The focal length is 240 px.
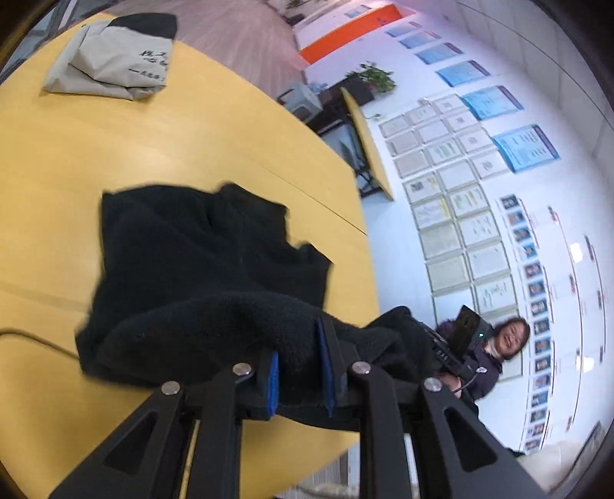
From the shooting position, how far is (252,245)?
45.8 centimetres

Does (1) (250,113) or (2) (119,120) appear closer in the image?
(2) (119,120)

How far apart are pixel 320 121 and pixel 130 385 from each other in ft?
9.535

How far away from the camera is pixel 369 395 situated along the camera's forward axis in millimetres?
61

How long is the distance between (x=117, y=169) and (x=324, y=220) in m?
0.635

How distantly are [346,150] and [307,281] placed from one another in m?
1.934

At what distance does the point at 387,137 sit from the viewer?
2.076 metres

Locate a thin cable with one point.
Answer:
(35, 338)

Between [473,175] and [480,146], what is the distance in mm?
328

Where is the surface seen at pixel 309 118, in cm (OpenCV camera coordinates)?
(14.1, -148.8, 211.0)

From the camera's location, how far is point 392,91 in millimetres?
2092

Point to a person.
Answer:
[495,346]

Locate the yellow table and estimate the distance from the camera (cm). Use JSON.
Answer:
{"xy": [115, 146], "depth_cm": 29.7}

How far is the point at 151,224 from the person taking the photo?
0.984 feet

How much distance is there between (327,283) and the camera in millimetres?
618

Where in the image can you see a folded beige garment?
(111, 58)

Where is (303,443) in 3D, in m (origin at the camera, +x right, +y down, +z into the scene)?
(0.019, 0.439, 0.443)

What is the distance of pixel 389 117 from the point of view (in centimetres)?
208.9

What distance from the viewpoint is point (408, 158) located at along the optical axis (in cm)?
188.4

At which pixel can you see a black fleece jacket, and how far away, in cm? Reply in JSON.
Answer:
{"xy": [184, 246], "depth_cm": 34.1}

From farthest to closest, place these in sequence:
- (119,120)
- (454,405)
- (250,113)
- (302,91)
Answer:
(302,91) → (250,113) → (119,120) → (454,405)

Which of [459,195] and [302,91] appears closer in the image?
[459,195]
